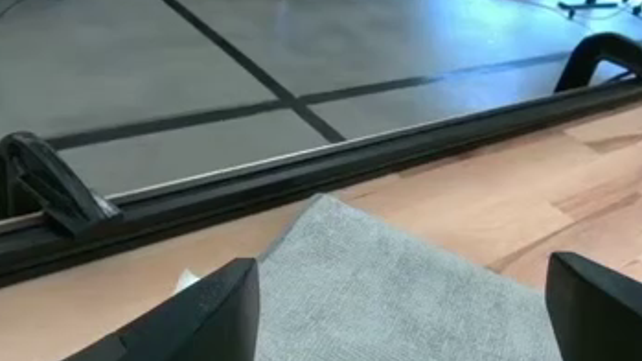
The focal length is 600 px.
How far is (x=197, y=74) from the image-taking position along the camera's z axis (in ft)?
7.472

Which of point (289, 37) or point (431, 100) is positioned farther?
point (289, 37)

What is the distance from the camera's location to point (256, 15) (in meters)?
2.897

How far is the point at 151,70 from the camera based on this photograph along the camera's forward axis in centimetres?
222.7

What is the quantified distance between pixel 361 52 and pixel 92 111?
1.293 meters

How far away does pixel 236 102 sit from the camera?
2146 mm

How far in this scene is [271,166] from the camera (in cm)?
36.4

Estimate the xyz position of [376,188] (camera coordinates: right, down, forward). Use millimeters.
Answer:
(36, 5, 385)

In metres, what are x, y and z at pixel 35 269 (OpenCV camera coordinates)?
(-0.130, 0.041, 0.276)

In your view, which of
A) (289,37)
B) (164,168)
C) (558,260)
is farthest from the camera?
(289,37)

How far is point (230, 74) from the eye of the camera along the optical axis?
2.313 metres

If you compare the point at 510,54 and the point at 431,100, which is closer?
the point at 431,100

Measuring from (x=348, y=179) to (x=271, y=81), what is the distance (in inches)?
78.31

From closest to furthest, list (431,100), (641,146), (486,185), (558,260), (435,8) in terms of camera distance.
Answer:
(558,260) < (486,185) < (641,146) < (431,100) < (435,8)

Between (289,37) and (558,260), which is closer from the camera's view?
(558,260)

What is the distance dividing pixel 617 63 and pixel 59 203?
23.35 inches

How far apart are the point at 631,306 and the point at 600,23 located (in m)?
4.334

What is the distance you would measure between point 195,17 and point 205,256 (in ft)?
8.532

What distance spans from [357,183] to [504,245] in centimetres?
10.0

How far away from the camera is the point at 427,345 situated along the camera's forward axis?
26.4 cm

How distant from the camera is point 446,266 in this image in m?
0.308

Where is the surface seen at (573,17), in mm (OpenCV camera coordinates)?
(1717, -1109, 3967)

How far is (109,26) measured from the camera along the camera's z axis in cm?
249.0
